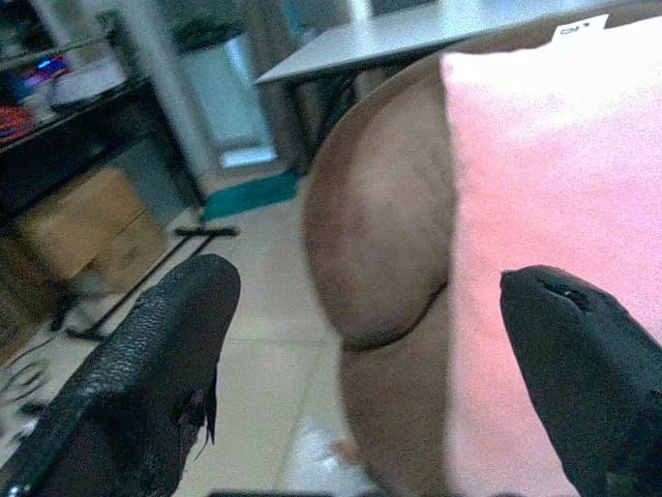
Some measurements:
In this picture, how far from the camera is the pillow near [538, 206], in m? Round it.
approx. 0.32 m

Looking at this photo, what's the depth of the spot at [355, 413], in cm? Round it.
approx. 60 cm

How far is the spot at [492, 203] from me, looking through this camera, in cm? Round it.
approx. 35 cm

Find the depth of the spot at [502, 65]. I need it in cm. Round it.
approx. 35 cm

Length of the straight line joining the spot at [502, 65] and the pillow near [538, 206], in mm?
approx. 127 mm

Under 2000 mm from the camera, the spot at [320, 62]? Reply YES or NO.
YES

